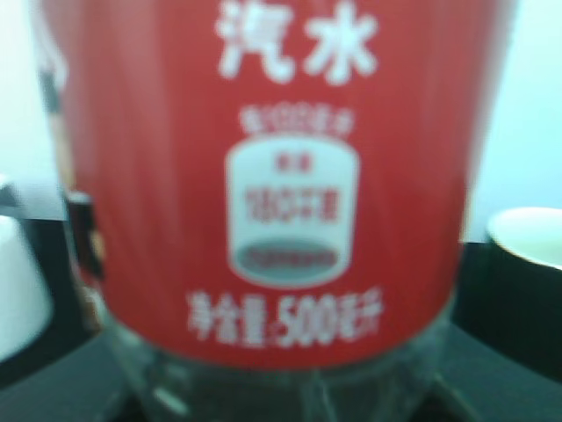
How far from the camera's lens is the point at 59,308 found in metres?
0.424

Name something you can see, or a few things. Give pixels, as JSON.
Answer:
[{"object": "red label", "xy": [281, 176]}]

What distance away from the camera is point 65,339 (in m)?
0.385

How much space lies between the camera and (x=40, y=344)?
383 mm

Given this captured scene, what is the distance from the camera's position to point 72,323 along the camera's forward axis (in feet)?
1.321
